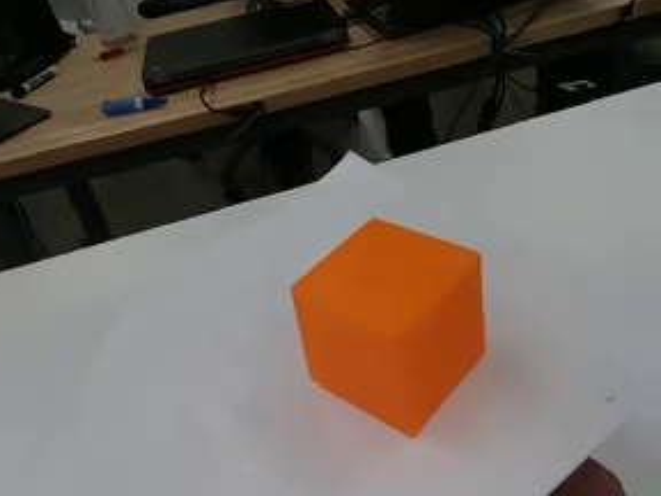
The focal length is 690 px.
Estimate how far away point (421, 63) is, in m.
1.11
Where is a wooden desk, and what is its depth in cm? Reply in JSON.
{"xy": [95, 106], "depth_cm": 122.2}
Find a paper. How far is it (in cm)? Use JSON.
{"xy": [134, 382], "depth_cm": 30.3}
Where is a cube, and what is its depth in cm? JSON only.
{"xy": [391, 322], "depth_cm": 23.4}
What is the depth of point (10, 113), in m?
1.25
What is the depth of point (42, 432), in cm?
46.3
